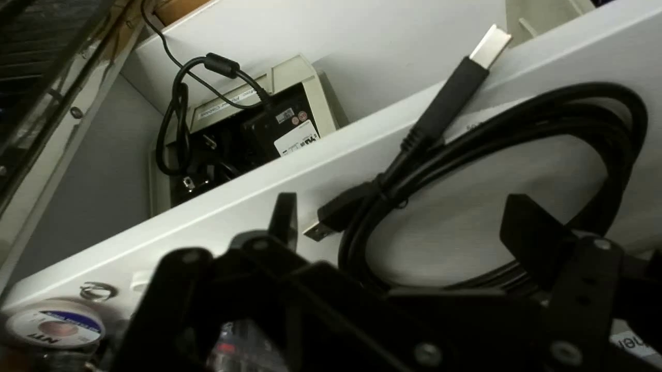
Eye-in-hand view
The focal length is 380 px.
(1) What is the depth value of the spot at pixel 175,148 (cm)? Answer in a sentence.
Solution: The range from the camera to the spot at pixel 175,148 is 46.2 centimeters.
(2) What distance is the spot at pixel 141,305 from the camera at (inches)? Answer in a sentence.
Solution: The distance between the lens and the spot at pixel 141,305 is 3.4 inches.
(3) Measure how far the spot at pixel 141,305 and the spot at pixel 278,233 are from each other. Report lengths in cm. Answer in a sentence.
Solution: The spot at pixel 141,305 and the spot at pixel 278,233 are 4.7 centimeters apart.
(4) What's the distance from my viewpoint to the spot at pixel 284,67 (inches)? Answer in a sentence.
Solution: The spot at pixel 284,67 sits 18.8 inches from the camera.
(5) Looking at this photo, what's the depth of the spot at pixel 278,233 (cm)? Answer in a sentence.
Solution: Relative to the camera, the spot at pixel 278,233 sits at a depth of 12.5 centimeters.
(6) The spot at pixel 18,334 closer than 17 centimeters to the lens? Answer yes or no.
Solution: No.
